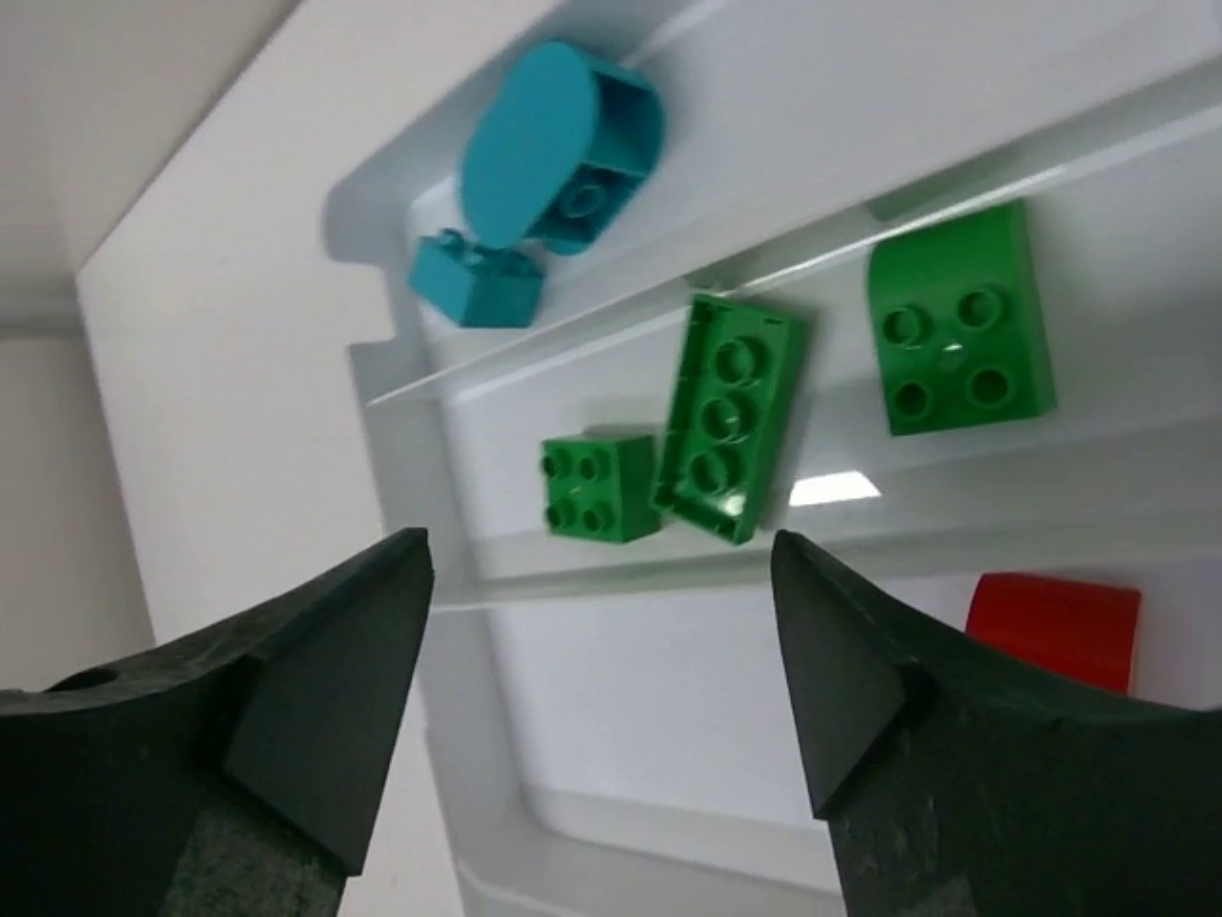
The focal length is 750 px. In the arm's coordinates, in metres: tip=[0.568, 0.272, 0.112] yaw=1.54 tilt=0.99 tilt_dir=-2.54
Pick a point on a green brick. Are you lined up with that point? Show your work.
Green brick: at (957, 319)
Where the gripper would land if it went straight down: (797, 495)
Gap right in the image ~ 0.049 m
Gap up in the image ~ 0.046 m
Image right, in the arm's axes = (cos(yaw), sin(yaw)) = (cos(1.54), sin(1.54)) = (0.031, 1.000)
Image up, in the arm's axes = (-sin(yaw), cos(yaw)) = (-1.000, 0.031)
Move = gap right * image right + gap up * image up = 0.049 * (0.031, 1.000) + 0.046 * (-1.000, 0.031) = (-0.044, 0.050) m
New position = tip + move = (0.568, 0.272) + (-0.044, 0.050) = (0.524, 0.322) m
Distance to move = sqrt((-0.044)**2 + 0.050**2) = 0.067 m
Lined up (within 0.02 m)? 0.067 >= 0.02, so no
